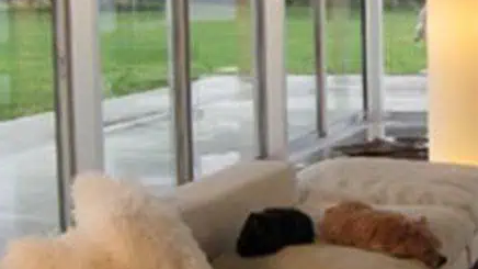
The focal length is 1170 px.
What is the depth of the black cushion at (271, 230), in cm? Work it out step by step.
Edges: (236, 240), (314, 223)
True size ≈ 27.6 cm
Size in pixels = √((314 − 236)² + (240 − 223)²) = 80 px
Depth = focal length × true size ÷ size in pixels = 1170 × 27.6 ÷ 80 = 403.6 cm
